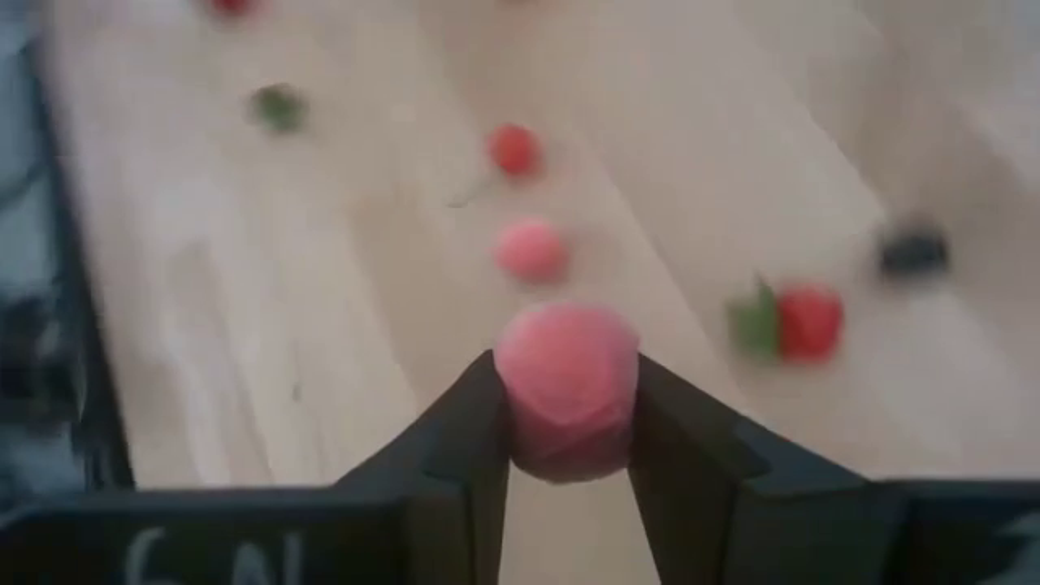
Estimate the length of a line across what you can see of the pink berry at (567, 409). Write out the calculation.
Physical span: about 3.1 cm
Endpoints: (567, 303), (567, 481)
Span in the image = 481 - 303 = 178 px
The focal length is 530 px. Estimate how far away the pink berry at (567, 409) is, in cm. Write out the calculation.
Distance from the camera = focal length * physical span / span in the image = 530 * 3.1 / 178 = 9.2 cm
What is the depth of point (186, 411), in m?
0.31
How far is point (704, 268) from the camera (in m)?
0.25
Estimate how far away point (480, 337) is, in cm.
26.9
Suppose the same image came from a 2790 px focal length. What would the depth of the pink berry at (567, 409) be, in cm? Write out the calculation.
Distance from the camera = focal length * physical span / span in the image = 2790 * 3.1 / 178 = 48.6 cm
